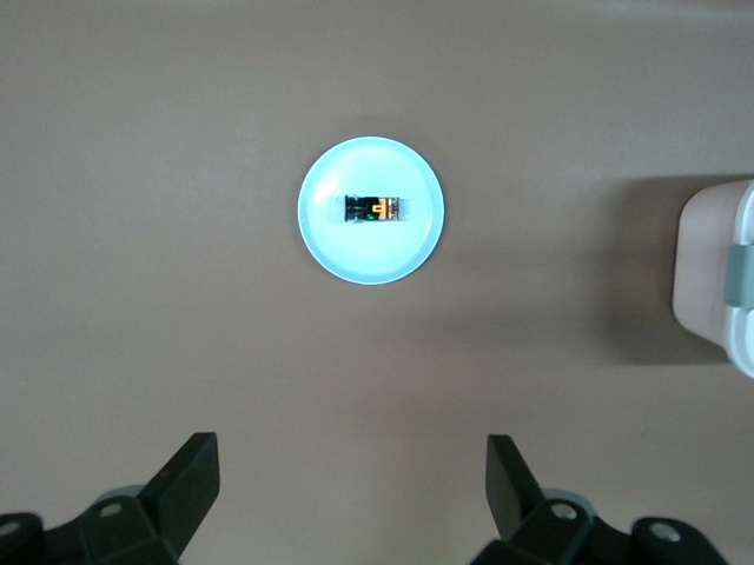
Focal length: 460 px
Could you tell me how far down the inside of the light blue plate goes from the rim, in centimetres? 1.0 centimetres.
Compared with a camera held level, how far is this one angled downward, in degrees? 82°.
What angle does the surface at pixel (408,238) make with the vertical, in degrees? 87°.
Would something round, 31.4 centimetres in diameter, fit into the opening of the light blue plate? No.
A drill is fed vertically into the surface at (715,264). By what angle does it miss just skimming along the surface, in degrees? 10°.
